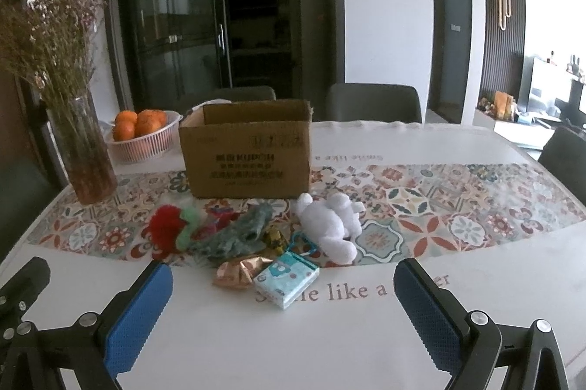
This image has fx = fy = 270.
Using pixel coordinates with the origin at the top-left corner, does the white plush bear have a smaller x value than the copper wrapper?
No
To place a cup beside the grey-green soft toy on the side away from the white plush bear, should it go right or left of the grey-green soft toy in the image?
Left
When packing a bag, which of the open cardboard box at 247,154 or the blue tissue pack is the bulkier item to fit in?
The open cardboard box
Which of the blue tissue pack or the red-and-green plush strawberry at 169,226 does not have the other one to its left, from the camera's view?
The red-and-green plush strawberry
Placing a thin print of this photo face up on a lightbox and looking down, which side would the red-and-green plush strawberry at 169,226 appear on: right or left?
Left
